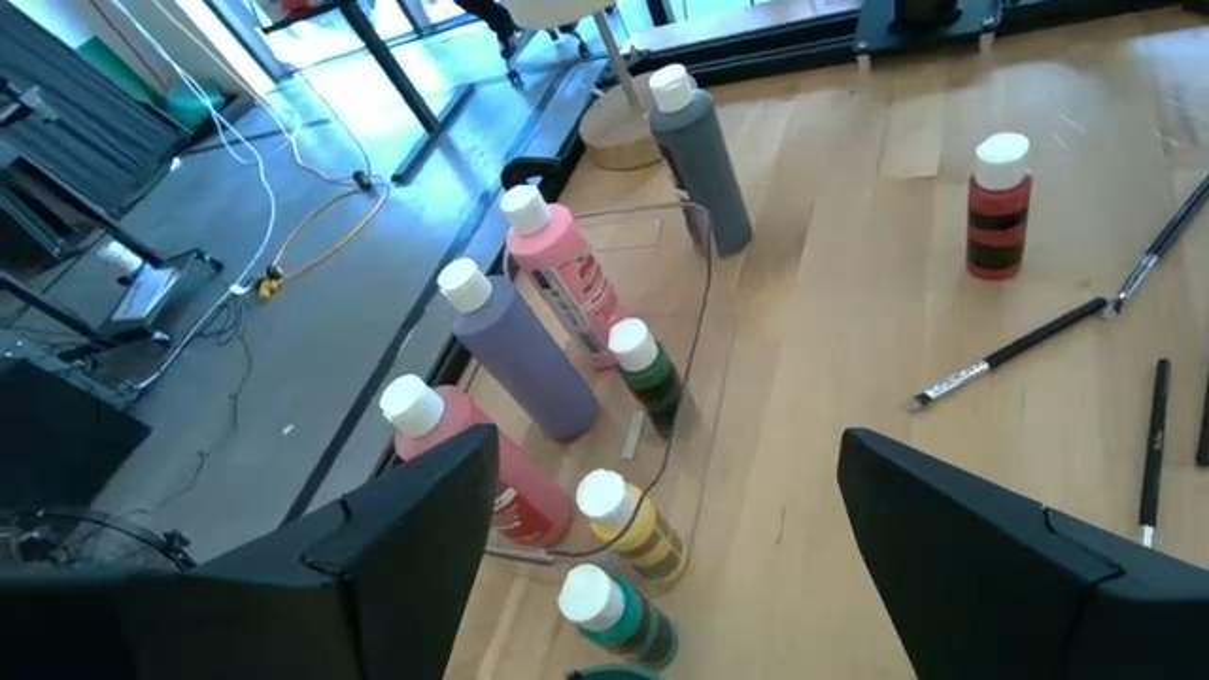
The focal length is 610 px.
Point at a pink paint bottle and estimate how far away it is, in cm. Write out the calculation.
Location: (548, 244)
Opposite edges: (540, 292), (593, 255)
Size in pixels = √((593 − 540)² + (292 − 255)²) = 65 px
Actual size ≈ 4.5 cm
Depth = focal length × actual size ÷ size in pixels = 610 × 4.5 ÷ 65 = 42.2 cm
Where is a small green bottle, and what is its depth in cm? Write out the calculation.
Location: (645, 361)
Opposite edges: (629, 388), (671, 361)
Size in pixels = √((671 − 629)² + (388 − 361)²) = 50 px
Actual size ≈ 3.2 cm
Depth = focal length × actual size ÷ size in pixels = 610 × 3.2 ÷ 50 = 39.0 cm
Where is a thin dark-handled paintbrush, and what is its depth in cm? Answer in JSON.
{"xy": [1153, 473], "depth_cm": 31.0}
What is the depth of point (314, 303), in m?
2.470
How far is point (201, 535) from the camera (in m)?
1.853
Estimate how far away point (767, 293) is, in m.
0.488
